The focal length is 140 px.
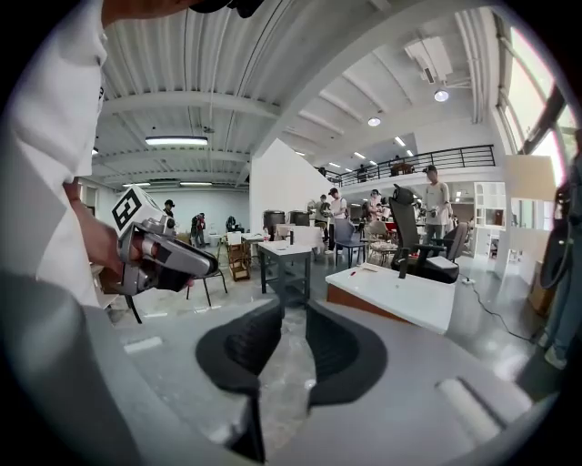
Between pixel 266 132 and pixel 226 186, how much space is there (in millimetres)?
3935

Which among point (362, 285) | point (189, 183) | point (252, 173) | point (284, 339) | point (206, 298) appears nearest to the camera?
point (362, 285)

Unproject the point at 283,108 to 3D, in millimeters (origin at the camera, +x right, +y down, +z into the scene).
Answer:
(-133, -1845, 1630)

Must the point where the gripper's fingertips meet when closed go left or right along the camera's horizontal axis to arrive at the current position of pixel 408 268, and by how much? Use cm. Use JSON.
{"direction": "right", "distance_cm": 96.3}

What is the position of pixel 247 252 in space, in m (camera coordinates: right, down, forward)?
(-0.878, 0.391, 2.626)

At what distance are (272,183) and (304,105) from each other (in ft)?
8.473

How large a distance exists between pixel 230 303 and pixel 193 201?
5.053 metres

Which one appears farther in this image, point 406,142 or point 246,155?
point 406,142

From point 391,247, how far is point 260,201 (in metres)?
2.879

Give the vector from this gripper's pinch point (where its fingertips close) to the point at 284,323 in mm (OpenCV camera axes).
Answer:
(-82, 948, 1246)

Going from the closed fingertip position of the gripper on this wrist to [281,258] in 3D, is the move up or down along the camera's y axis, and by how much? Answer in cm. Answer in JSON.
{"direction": "down", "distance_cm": 20.7}

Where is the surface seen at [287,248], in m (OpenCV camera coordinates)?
(-0.053, 0.182, 1.628)

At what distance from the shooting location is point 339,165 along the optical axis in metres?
7.572

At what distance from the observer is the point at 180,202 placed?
459.6 cm

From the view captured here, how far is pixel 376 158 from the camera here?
6928 mm

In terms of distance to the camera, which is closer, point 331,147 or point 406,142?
point 406,142

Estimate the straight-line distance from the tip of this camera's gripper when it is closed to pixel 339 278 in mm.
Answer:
719

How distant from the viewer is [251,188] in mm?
3134

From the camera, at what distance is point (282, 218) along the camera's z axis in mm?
3777

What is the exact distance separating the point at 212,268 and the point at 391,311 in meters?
0.619

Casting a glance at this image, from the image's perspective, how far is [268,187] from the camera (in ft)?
12.624

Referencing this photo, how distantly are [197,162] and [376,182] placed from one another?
7.546 m

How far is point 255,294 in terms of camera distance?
1.957 m

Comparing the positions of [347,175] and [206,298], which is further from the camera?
[347,175]

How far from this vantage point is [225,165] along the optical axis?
3979 millimetres

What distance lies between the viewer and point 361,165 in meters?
7.494

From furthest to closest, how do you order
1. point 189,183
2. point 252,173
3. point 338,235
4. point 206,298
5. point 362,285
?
point 189,183 > point 252,173 > point 338,235 > point 206,298 > point 362,285
